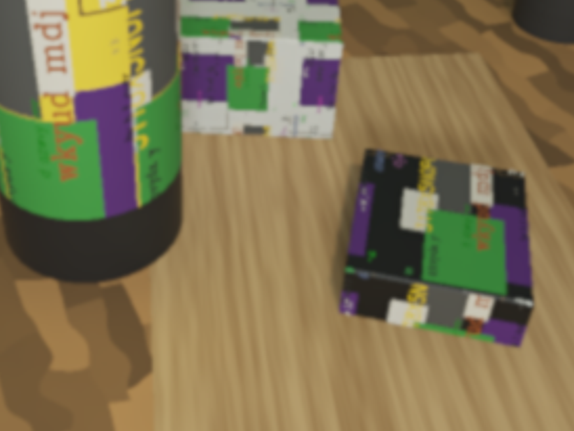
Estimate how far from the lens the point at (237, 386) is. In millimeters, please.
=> 358
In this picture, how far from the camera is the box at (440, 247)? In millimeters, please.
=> 383
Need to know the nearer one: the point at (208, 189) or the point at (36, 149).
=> point at (36, 149)
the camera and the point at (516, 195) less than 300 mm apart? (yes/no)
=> no
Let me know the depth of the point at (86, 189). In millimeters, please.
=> 351
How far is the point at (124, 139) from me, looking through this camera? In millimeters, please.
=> 342
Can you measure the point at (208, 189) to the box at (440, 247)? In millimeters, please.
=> 124
